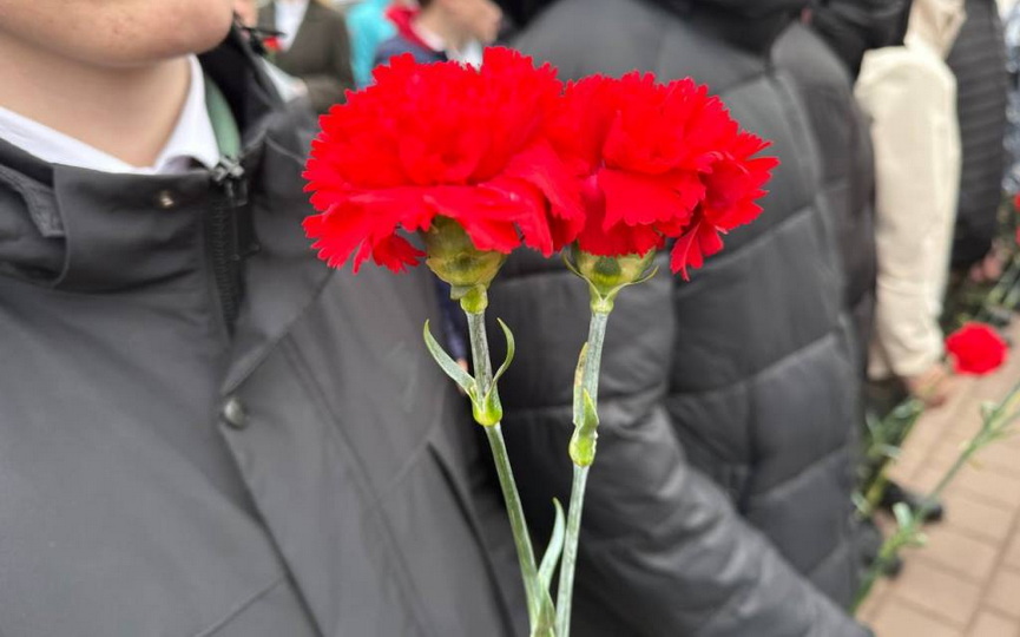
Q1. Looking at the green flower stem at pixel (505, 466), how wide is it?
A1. about 0.4 centimetres

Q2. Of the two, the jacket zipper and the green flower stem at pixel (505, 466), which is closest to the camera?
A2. the green flower stem

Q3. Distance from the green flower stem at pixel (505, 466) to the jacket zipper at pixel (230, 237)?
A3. about 23.9 centimetres

